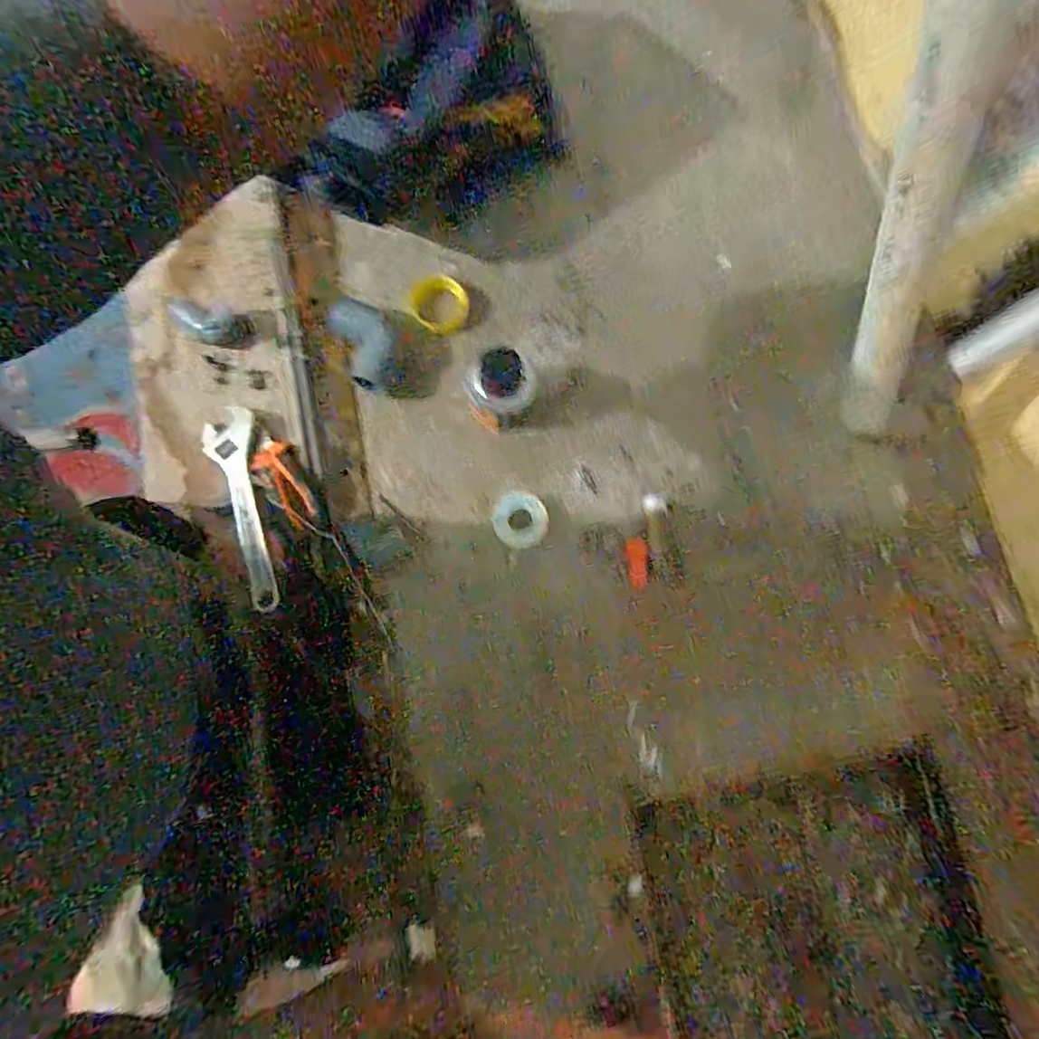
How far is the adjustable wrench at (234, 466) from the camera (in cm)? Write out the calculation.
Edges: (232, 407), (260, 613)
Real size across the view ≈ 21.8 cm
Size in pixels = √((260 - 232)² + (613 - 407)²) = 208 px
Focal length ≈ 550 px
Distance from the camera = focal length × real size / size in pixels = 550 × 21.8 / 208 = 57.6 cm
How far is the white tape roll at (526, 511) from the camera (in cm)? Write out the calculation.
Edges: (520, 491), (520, 550)
Real size across the view ≈ 6.0 cm
Size in pixels = 550 - 491 = 59 px
Distance from the camera = focal length × real size / size in pixels = 550 × 6.0 / 59 = 55.9 cm
